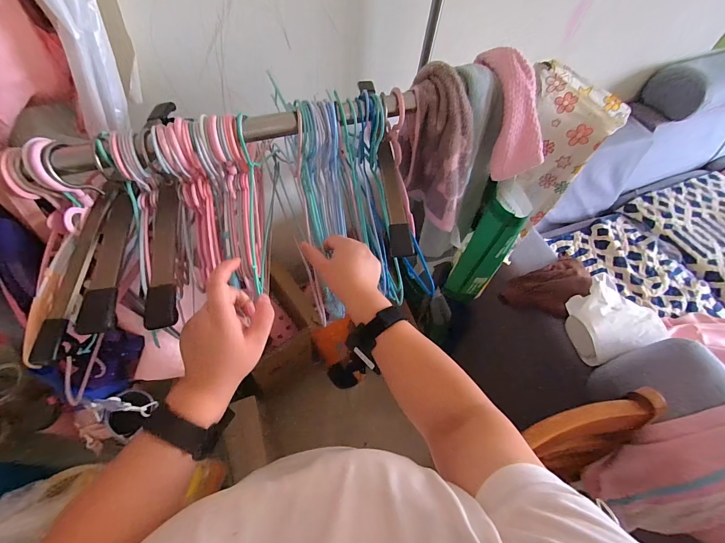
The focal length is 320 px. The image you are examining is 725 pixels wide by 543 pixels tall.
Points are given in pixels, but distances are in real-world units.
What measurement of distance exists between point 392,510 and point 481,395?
0.503 ft

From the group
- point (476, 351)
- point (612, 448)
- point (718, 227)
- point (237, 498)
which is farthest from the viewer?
point (718, 227)

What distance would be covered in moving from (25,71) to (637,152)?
5.642ft

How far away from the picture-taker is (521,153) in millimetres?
515

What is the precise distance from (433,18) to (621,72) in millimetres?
1145

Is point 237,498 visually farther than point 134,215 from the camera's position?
No

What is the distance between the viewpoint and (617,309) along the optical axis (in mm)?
764

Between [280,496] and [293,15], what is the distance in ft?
2.700

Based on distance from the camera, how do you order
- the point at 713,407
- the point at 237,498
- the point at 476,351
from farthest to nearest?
the point at 476,351
the point at 713,407
the point at 237,498

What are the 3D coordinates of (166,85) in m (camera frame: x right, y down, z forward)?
(-0.401, -0.380, 0.663)

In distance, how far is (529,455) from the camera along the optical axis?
29.5cm

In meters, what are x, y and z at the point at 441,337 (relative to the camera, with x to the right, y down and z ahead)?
(0.282, 0.237, 1.165)

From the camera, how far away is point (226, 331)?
0.333m

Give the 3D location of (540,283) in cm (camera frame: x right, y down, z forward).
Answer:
(46.6, 3.0, 84.7)

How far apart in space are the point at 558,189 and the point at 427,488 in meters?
0.600

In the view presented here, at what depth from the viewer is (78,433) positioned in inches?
29.99

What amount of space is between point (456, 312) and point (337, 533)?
95.3 cm

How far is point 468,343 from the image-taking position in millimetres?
1074

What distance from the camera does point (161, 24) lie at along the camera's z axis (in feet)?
1.904

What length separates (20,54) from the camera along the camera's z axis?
357mm

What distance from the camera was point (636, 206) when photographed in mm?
1473

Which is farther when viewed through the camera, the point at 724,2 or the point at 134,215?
the point at 724,2
